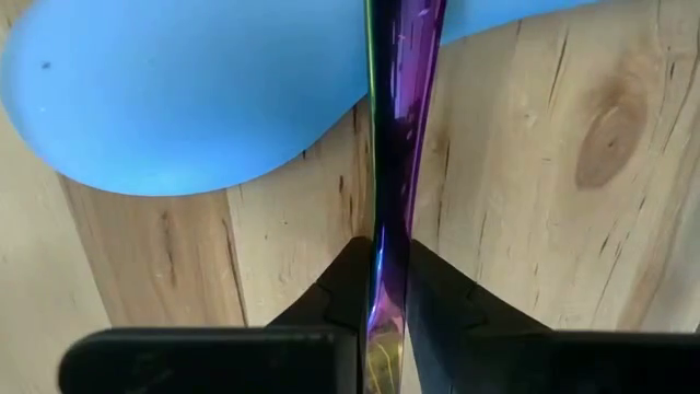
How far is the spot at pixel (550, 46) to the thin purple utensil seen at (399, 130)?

37 millimeters

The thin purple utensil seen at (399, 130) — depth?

73 millimeters

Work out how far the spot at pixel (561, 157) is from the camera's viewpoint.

84 millimeters

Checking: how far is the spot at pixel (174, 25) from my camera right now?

61 millimeters

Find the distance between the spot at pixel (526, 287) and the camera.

99 millimeters

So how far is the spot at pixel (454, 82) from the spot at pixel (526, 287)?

62 millimeters

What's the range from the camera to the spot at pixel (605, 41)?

74 millimeters

